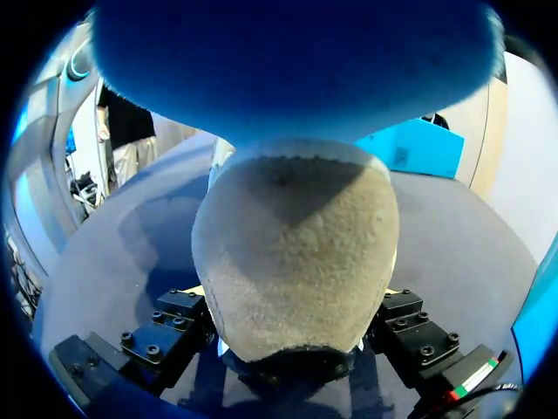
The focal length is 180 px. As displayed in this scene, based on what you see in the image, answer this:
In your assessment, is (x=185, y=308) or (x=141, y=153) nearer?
(x=185, y=308)

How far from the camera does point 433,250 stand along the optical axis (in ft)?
0.556

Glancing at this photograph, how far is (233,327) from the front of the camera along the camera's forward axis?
5.7 cm

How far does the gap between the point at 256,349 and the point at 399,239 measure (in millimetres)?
196

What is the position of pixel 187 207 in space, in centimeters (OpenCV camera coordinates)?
(-14.7, -1.0, 23.1)

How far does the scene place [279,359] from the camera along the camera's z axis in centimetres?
5.2

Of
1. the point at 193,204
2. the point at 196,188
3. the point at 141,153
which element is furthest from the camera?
the point at 141,153

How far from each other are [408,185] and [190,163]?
495mm

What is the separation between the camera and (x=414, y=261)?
0.522 feet

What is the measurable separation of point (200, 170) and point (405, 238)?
0.380 metres

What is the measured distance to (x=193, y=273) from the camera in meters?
0.143

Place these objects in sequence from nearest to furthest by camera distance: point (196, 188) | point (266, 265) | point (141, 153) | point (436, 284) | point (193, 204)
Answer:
point (266, 265), point (436, 284), point (193, 204), point (196, 188), point (141, 153)

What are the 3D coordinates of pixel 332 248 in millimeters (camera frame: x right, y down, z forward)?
(12, 10, 52)

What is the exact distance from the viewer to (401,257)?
0.165m

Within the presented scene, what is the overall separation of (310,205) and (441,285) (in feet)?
0.600

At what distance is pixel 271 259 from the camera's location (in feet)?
0.169

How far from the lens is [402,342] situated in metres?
0.046

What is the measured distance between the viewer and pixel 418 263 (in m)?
0.157

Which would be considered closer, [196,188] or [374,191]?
[374,191]

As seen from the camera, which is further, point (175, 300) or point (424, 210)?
point (424, 210)

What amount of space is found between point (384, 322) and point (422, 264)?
0.450ft

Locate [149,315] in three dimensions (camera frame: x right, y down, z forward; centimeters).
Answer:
(-11.6, 8.3, 10.0)

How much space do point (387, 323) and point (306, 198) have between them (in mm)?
63
